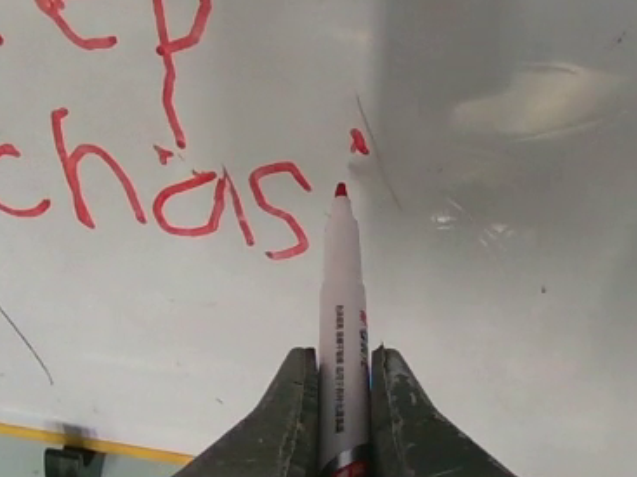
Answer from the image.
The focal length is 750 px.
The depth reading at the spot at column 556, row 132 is 7.1 in.
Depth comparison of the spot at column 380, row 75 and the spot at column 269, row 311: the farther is the spot at column 269, row 311.
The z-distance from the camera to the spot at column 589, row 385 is 8.8 in.
